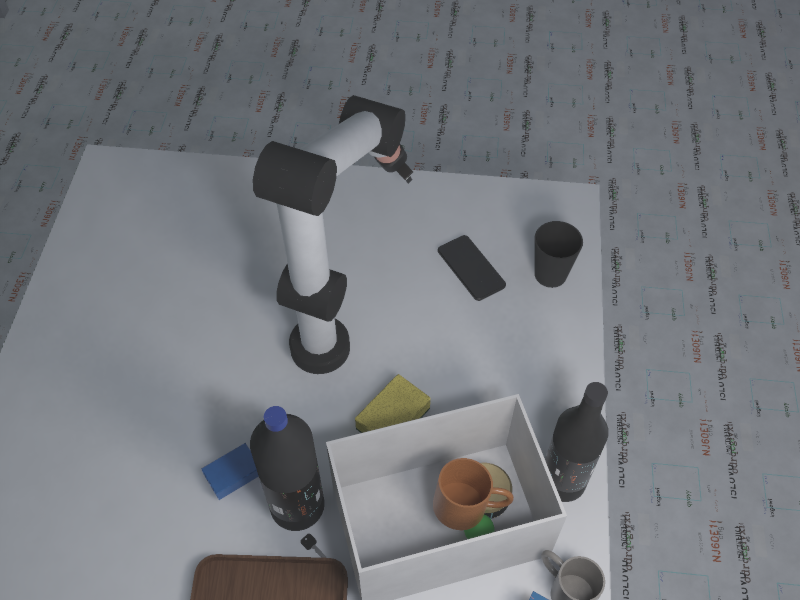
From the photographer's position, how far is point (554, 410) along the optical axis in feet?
5.027

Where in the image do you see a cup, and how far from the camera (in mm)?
(555,245), 1674 mm

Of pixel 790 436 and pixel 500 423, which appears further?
pixel 790 436

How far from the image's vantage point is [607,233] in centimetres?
270.1

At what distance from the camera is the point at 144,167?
184.9 cm

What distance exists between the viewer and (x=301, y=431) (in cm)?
122.5

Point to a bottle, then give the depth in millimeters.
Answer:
(288, 469), 1221 millimeters

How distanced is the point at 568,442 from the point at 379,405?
0.347m

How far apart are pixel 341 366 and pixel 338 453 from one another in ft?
0.863

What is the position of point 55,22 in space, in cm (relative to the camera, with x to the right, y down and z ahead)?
(-125.4, -101.0, 325.3)

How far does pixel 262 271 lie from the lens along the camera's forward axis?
1.699 metres

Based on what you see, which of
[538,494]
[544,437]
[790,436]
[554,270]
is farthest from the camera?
[790,436]

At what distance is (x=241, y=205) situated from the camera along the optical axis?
1.791 m

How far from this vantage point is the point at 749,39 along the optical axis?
3203 mm

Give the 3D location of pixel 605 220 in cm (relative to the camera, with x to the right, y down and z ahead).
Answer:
(62.8, -24.3, 272.9)

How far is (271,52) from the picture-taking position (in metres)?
3.162

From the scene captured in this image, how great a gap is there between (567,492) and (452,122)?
179.9 cm

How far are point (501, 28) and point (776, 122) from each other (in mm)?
1003

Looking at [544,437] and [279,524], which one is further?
[544,437]
